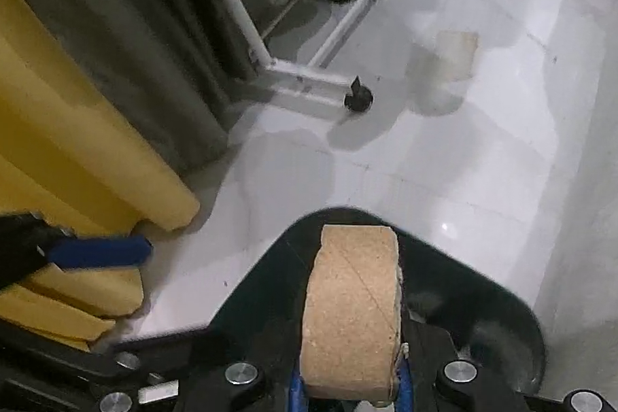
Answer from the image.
In the photo, is the brown cardboard tape roll further right or further left than the translucent plastic cup?
=> Left
For the brown cardboard tape roll, the stationary target, which direction must the bin located at (490, 298) be moved horizontally in the image?
=> Left
Does the brown cardboard tape roll measure over 1.4in across?
=> No
Does the bin located at (490, 298) need to move down or up in the image so that it reaches the translucent plastic cup?
=> Up
In the image, to move the translucent plastic cup to the brown cardboard tape roll, is the direction down or up?
=> Down
Relative to the camera, is the translucent plastic cup closer or farther than the bin located at (490, 298)?
=> Farther
Using the translucent plastic cup as the baseline, is the brown cardboard tape roll closer to the camera or farther from it?
=> Closer
